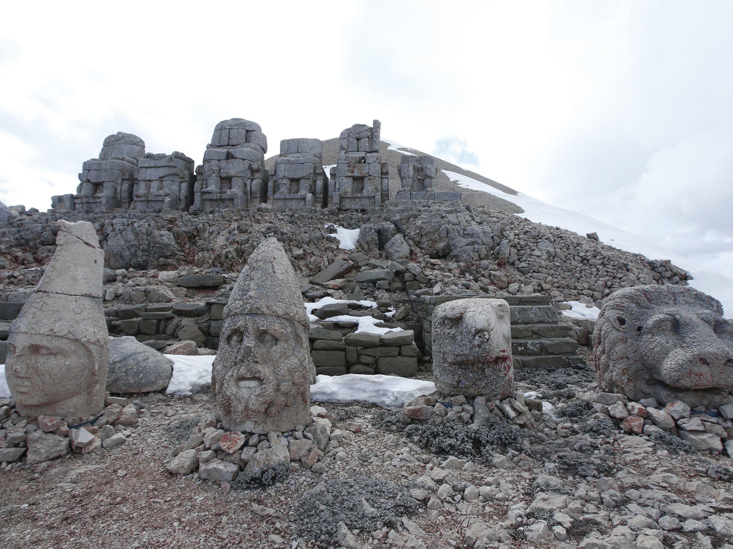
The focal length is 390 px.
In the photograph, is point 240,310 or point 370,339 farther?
point 370,339

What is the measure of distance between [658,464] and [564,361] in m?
3.45

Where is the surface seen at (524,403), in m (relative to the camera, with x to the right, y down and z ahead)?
(1.69, 1.38, 4.18)

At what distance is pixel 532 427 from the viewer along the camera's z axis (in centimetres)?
389

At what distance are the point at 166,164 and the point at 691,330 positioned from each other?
17233 millimetres

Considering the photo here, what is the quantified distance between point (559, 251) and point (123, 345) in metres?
11.0

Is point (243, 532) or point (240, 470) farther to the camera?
point (240, 470)

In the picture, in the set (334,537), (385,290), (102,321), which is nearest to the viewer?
(334,537)

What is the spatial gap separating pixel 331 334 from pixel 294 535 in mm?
4172

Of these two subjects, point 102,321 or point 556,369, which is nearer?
point 102,321

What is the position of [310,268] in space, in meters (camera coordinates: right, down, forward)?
(-1.52, -0.17, 10.91)

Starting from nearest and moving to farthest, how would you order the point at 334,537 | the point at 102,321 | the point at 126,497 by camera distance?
the point at 334,537 < the point at 126,497 < the point at 102,321

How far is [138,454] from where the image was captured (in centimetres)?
342

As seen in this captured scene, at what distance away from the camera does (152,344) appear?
6634 millimetres

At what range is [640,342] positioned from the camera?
406cm

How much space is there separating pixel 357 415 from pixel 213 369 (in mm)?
1674

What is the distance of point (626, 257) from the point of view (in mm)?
12204

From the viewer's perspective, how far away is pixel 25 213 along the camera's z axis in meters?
16.4

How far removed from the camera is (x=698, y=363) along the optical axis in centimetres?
361

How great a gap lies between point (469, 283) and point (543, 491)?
21.5 feet

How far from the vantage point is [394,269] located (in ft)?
31.3

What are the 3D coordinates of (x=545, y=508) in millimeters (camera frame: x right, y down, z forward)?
(1166, 1524, 2540)

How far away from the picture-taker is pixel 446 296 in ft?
24.1
